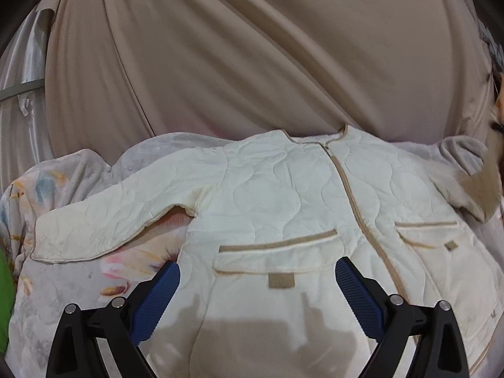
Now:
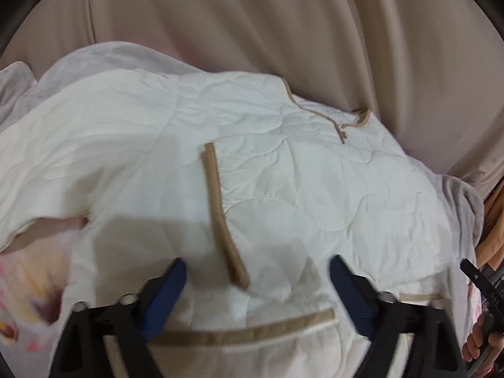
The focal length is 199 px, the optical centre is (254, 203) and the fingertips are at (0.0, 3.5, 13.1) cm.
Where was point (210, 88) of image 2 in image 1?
[242, 149]
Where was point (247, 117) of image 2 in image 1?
[266, 158]
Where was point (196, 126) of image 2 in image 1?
[241, 168]
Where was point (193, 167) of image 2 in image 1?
[245, 184]
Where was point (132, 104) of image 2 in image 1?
[204, 165]
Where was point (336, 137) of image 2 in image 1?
[322, 150]
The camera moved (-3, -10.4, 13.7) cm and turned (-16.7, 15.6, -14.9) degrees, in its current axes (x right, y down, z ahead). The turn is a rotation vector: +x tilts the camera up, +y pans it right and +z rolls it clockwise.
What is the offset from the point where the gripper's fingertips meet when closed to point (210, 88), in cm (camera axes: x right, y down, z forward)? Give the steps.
Match in image 1: (242, 149)
Lens distortion: too large to triangulate
Depth ≈ 20.3 cm
Right of the camera ≈ -5.3 cm
Down from the camera ≈ -13.6 cm
Offset = (right, down, depth) − fingertips = (-5.3, -13.6, 20.3) − (0.0, 3.5, 13.1) = (-5.3, -17.1, 7.2) cm
Is that point where the fingertips would close? no
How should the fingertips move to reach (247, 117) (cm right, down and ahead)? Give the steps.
Match in image 1: (266, 158)
Lens distortion: too large to triangulate
Depth ≈ 19.5 cm
Right of the camera ≈ -0.8 cm
Down from the camera ≈ -9.1 cm
Offset = (right, down, depth) − fingertips = (-0.8, -9.1, 19.5) − (0.0, 3.5, 13.1) = (-0.8, -12.6, 6.4) cm
Is that point where the fingertips would close? no
